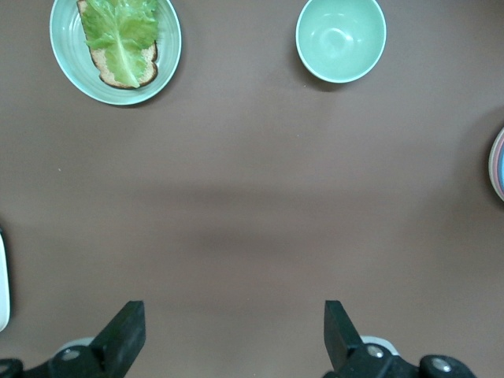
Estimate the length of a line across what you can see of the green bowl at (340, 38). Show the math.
Physical size ≈ 13.5 cm
Edges: (295, 41), (386, 41)
Apparent size = 386 - 295 = 91 px
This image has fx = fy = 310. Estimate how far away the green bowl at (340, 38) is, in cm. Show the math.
Depth = focal length · physical size / apparent size = 310 · 13.5 / 91 = 46.0 cm
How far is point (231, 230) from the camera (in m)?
0.554
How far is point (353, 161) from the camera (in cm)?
53.5
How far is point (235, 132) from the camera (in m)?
0.521
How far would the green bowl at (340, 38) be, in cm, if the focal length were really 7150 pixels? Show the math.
Depth = focal length · physical size / apparent size = 7150 · 13.5 / 91 = 1060.7 cm
